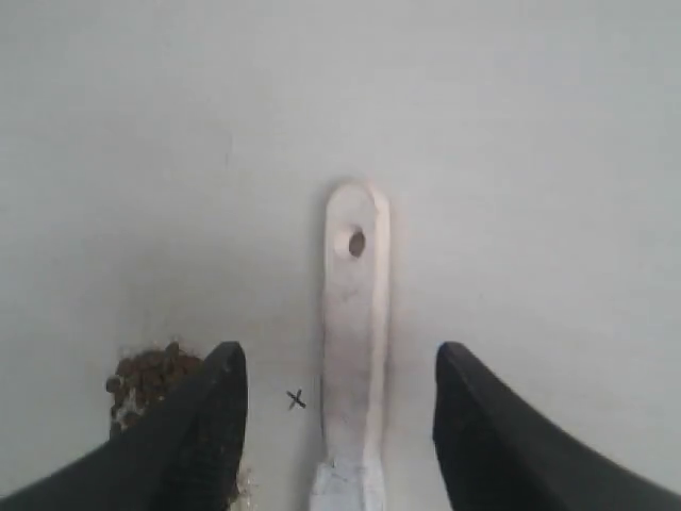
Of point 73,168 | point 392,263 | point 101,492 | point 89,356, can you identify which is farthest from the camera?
point 73,168

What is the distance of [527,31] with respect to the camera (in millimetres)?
180

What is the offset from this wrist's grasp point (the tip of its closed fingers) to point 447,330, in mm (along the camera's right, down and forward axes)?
(40, 2, 69)

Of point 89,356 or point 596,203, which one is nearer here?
point 596,203

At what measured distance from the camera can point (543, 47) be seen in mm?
176

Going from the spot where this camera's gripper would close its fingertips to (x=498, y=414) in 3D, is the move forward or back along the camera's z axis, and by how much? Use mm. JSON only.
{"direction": "back", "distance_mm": 34}

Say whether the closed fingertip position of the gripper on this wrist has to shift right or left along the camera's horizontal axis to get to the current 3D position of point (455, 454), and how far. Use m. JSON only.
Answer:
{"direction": "right", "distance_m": 0.023}

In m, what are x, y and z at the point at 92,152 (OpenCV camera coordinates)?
(-0.157, -0.052, 0.336)

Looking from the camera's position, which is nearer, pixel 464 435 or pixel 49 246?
pixel 464 435

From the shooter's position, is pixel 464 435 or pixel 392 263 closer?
pixel 464 435

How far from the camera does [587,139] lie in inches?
6.57

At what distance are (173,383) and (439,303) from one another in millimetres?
140

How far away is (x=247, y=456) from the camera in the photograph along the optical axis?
0.773 ft

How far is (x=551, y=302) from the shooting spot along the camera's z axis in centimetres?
17.0

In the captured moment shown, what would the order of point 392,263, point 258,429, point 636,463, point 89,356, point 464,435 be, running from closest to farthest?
point 464,435 < point 636,463 < point 392,263 < point 258,429 < point 89,356

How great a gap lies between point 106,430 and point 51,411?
0.194ft

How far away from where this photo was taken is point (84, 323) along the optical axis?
0.32m

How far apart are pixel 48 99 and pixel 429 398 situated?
342 millimetres

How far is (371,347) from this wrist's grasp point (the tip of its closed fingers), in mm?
85

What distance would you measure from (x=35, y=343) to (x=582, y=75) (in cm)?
35.2

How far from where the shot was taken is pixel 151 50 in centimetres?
30.9

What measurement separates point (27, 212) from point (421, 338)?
1.035 ft

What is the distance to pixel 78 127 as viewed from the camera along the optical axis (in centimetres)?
35.0

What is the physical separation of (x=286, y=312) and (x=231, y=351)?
124mm

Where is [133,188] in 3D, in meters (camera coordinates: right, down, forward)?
(-0.120, -0.027, 0.307)

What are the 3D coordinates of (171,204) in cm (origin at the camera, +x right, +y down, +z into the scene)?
(-9.1, -1.7, 28.6)

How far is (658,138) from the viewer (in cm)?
15.6
